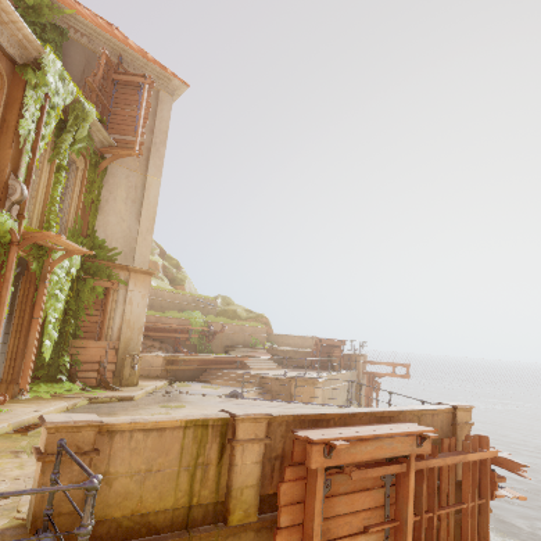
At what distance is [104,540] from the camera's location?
18.8 ft

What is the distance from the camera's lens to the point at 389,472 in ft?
24.6

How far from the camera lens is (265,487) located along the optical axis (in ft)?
22.5

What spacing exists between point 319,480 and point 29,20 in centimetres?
1682

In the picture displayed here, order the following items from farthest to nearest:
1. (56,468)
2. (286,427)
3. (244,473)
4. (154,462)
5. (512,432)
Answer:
(512,432), (286,427), (244,473), (154,462), (56,468)

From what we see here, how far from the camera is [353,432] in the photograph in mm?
7069

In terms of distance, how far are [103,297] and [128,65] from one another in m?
9.22

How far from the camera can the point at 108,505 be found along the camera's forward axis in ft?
19.0

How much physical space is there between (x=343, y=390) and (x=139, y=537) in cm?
2314

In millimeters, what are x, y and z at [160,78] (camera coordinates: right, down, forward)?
(-4511, -8172, 19366)

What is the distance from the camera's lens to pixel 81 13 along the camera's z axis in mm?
16891

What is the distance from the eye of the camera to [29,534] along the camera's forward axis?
530cm

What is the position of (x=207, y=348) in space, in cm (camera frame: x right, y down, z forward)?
(-357, 470, 2756)

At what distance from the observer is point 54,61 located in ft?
40.2

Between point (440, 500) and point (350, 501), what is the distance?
8.08 ft

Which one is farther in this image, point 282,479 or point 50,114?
point 50,114

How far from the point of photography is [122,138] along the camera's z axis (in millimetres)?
18303

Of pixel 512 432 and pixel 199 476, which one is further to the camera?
pixel 512 432

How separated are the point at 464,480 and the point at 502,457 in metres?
1.53

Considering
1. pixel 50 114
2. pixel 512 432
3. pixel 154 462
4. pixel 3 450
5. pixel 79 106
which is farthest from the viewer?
pixel 512 432

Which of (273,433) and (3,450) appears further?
(3,450)

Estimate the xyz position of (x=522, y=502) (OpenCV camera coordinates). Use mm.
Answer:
(17949, 16446, 29804)

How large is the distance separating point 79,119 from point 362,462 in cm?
1314
